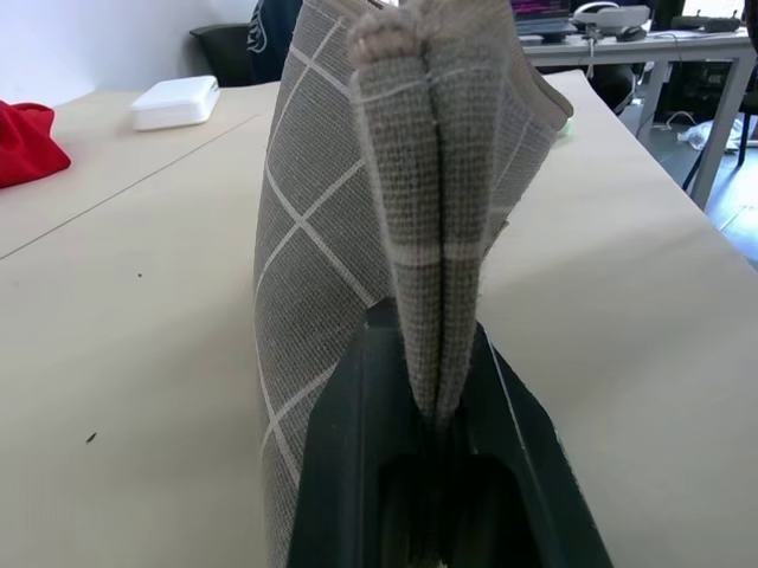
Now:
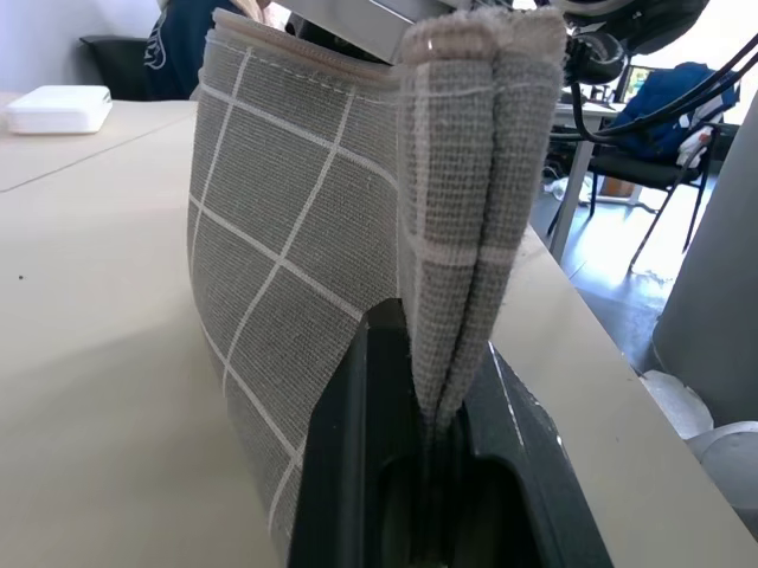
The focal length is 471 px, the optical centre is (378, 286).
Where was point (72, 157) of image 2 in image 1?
[186, 149]
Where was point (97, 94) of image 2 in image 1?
[206, 83]
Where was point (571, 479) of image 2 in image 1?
on the gripper
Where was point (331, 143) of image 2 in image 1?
hidden
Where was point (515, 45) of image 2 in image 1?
moved
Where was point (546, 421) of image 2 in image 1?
on the gripper
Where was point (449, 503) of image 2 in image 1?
on the gripper
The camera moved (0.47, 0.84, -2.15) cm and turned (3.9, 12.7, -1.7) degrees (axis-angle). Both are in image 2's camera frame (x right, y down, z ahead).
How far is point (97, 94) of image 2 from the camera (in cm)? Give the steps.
Match in image 1: (206, 83)
Lens distortion: small
With the camera's turn undone = (206, 83) rotated by (-3.9, -12.7, 1.7) degrees = (89, 93)
Parallax in x = 89 - 97 = -8 px, too small to triangulate
Depth ~ 55.0 cm
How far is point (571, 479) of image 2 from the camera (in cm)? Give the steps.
Match in image 1: it moves with the camera, so can't triangulate
Depth ~ 5.7 cm
